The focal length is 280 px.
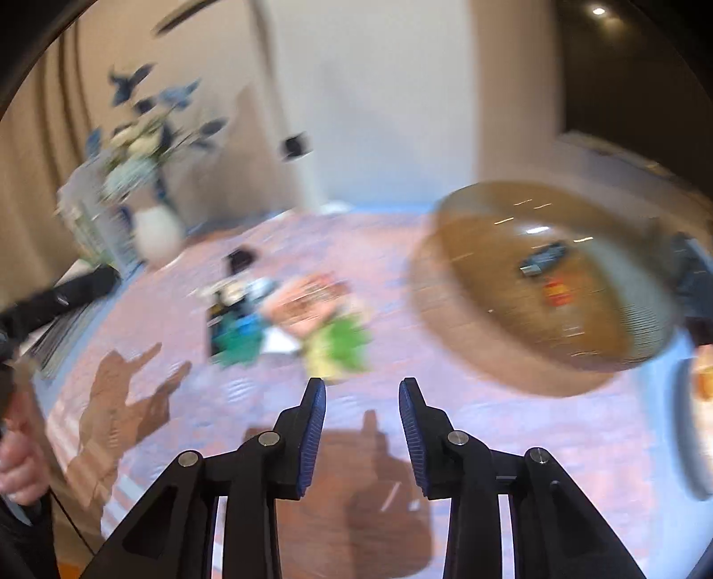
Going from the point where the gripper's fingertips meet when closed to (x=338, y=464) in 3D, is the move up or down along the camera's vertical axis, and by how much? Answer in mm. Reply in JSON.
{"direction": "down", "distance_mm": 66}

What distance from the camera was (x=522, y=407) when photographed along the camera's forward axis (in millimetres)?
168

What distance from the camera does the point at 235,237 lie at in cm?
41.0

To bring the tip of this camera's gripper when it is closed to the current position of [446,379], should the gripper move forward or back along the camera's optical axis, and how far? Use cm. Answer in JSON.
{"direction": "forward", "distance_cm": 6.9}

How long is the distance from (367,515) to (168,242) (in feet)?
1.592

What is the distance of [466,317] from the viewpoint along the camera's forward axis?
0.768 feet

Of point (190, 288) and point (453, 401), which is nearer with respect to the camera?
point (453, 401)

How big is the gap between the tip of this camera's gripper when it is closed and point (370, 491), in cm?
8.2

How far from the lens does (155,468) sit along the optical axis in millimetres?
169

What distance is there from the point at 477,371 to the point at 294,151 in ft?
1.140

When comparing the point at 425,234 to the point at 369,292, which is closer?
the point at 369,292

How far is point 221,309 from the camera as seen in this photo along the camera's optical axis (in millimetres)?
273

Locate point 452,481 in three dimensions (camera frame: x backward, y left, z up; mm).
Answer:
(-62, -25, -46)

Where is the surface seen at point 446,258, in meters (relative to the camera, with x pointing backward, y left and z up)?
(-0.239, -0.079, 0.051)

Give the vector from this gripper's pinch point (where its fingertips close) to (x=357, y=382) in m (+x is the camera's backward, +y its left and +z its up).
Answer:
(-0.083, 0.003, -0.017)

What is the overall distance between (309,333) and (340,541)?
156 millimetres

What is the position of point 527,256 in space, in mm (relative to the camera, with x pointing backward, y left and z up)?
(-264, -189, 66)

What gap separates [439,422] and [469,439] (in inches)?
0.55

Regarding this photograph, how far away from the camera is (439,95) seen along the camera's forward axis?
27.5 centimetres

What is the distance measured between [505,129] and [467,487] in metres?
0.417

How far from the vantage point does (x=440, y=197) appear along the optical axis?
396mm

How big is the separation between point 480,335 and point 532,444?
10.3 cm

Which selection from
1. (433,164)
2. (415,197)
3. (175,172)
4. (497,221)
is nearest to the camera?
(497,221)

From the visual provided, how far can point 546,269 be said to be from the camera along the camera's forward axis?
248 mm

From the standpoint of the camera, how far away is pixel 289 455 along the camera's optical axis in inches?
2.82

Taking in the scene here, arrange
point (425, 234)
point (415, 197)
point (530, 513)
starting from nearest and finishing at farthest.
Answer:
1. point (530, 513)
2. point (425, 234)
3. point (415, 197)

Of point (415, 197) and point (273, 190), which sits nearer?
point (415, 197)
